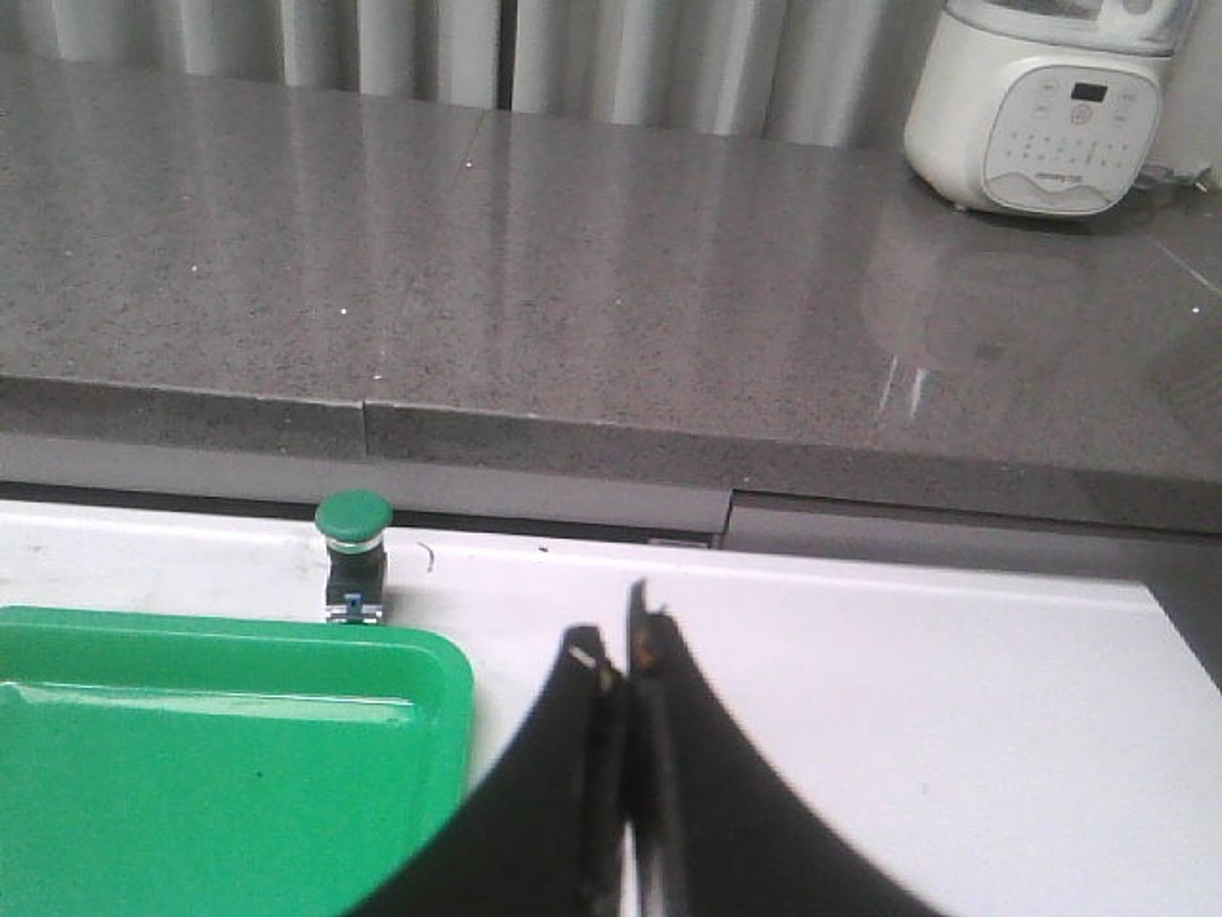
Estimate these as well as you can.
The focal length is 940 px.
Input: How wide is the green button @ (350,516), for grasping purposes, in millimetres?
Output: 37 millimetres
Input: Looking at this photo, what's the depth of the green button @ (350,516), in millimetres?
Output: 487 millimetres
